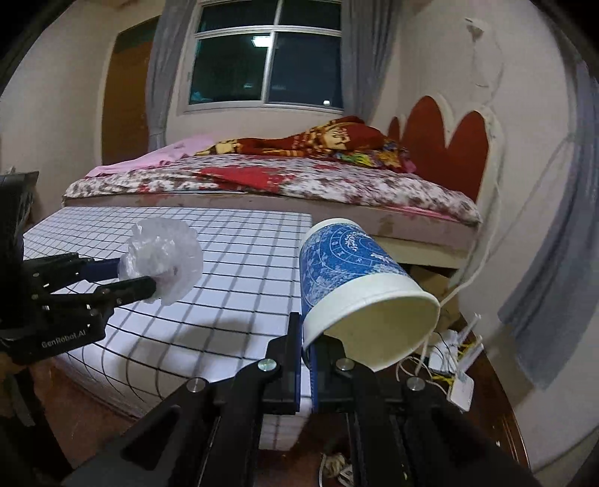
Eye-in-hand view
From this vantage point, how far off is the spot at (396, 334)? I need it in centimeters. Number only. 13.0
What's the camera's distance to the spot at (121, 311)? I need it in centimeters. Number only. 25.6
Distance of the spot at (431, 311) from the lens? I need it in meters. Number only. 0.106
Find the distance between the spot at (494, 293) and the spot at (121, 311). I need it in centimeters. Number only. 109.4
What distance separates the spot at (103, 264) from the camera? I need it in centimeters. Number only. 14.9
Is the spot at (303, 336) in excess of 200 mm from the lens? no
